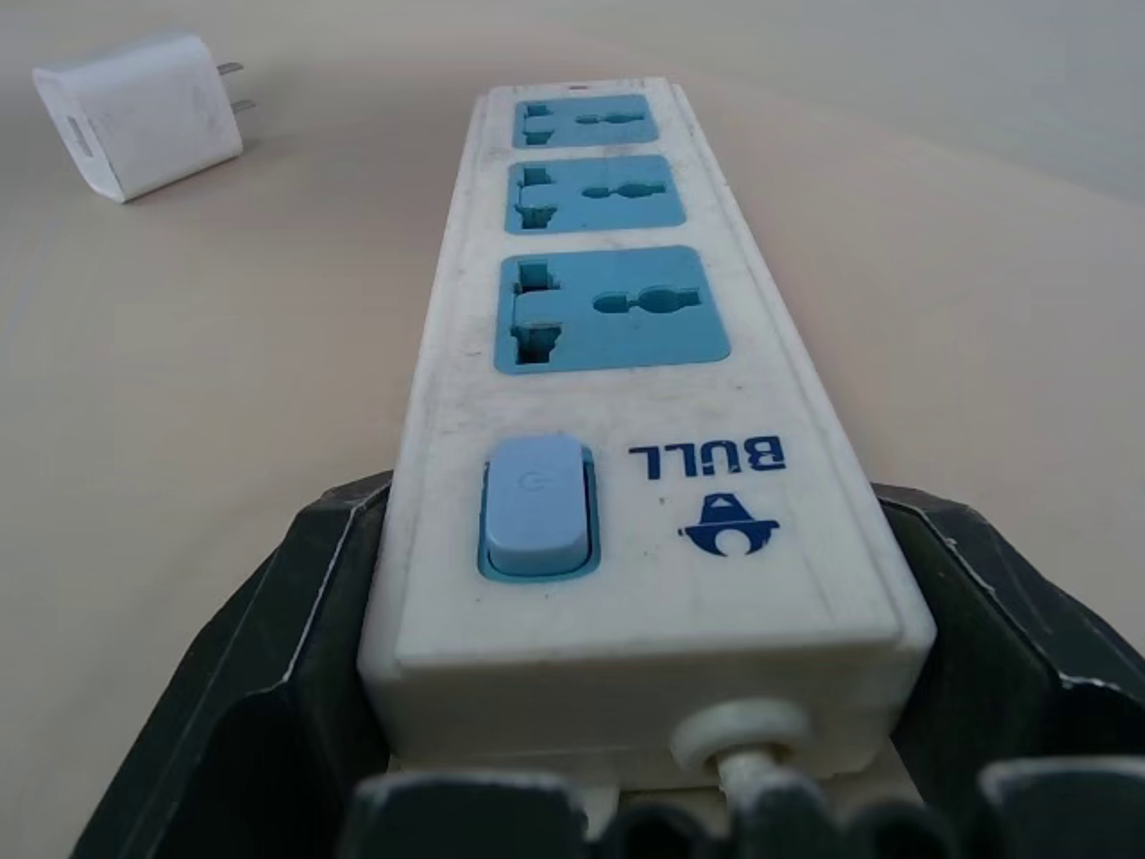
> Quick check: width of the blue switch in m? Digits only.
0.010
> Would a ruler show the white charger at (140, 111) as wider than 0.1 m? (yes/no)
No.
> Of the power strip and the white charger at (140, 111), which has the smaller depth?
power strip
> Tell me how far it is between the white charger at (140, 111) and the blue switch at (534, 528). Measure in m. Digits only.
0.227
